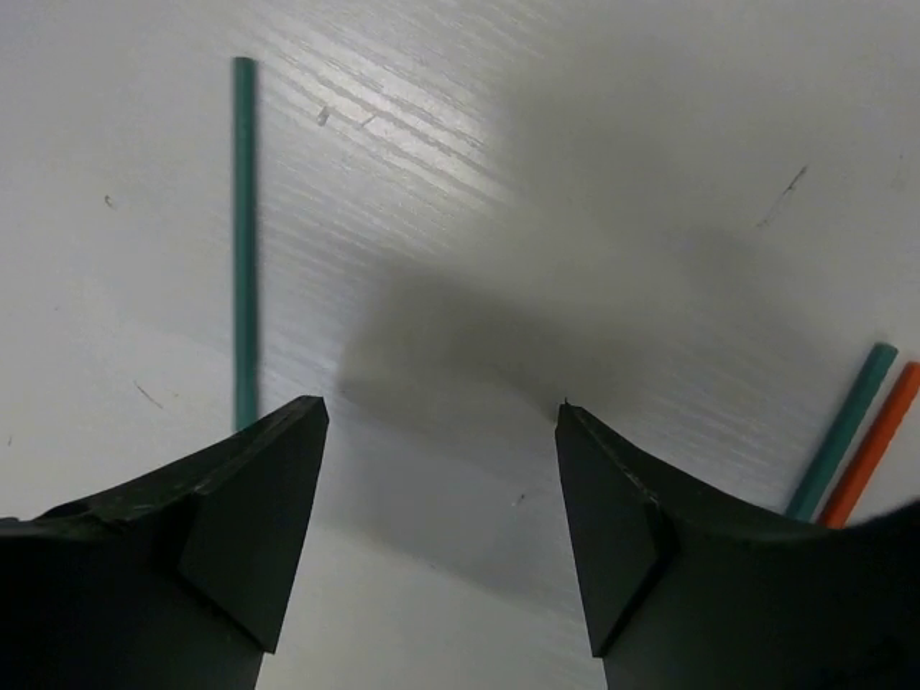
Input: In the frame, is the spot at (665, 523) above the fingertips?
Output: No.
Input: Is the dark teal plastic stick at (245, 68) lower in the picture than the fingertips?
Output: No.
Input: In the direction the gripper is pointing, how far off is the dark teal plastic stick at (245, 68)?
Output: 2.2 inches in the pointing direction.
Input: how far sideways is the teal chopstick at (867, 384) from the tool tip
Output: That's 4.2 inches right.
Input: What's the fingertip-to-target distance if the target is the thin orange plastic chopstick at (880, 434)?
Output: It measures 4.5 inches.
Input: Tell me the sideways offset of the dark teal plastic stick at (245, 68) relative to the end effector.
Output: Roughly 1.8 inches left.
